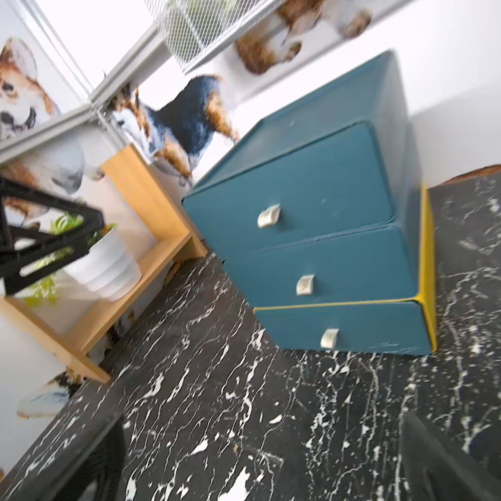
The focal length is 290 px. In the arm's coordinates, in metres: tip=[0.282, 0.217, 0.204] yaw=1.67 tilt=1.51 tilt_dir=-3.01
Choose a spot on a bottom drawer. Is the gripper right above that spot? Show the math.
Bottom drawer: pixel (375, 328)
Going straight down, the gripper lands: below the picture
Gap right in the picture ≈ 0.044 m
Gap up in the picture ≈ 0.161 m
Picture right, in the arm's axes = (cos(yaw), sin(yaw)) = (cos(1.67), sin(1.67)) = (-0.099, 0.995)
Picture up, in the arm's axes = (-sin(yaw), cos(yaw)) = (-0.995, -0.099)
Move = gap right × picture right + gap up × picture up = 0.044 × (-0.099, 0.995) + 0.161 × (-0.995, -0.099) = (-0.165, 0.028) m
Goal = tip + move = (0.282, 0.217) + (-0.165, 0.028) = (0.117, 0.245) m
Distance to move = √((-0.165)² + 0.028²) = 0.167 m
Lined up (within 0.02 m)? 0.167 ≥ 0.02, so no
